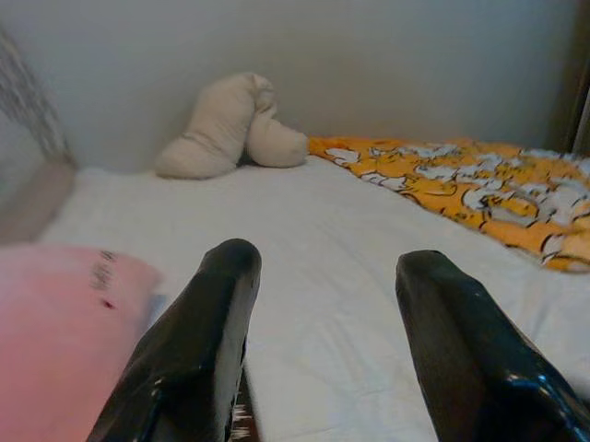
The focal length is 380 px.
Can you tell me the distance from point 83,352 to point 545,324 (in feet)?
1.60

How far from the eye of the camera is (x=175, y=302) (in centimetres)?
7.4

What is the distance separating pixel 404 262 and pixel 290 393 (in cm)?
28.6

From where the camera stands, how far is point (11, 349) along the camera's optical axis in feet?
0.75

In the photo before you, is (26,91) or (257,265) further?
(26,91)

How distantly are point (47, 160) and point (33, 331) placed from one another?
2.608ft

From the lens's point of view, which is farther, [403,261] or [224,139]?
[224,139]

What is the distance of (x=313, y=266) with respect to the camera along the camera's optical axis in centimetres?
57.9

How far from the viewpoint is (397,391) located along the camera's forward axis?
35.4 cm

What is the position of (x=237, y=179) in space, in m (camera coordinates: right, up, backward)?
(-0.164, 0.116, -1.001)

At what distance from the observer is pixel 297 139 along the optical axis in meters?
1.13

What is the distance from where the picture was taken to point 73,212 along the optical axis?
785 mm

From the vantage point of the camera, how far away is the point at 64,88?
1.00 metres

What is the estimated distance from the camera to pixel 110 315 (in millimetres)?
302

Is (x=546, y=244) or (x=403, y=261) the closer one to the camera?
(x=403, y=261)

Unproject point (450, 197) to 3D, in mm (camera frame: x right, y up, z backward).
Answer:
(342, 57, -847)

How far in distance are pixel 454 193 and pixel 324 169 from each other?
0.38 metres

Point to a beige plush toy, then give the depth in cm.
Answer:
[230, 124], 106.7 cm
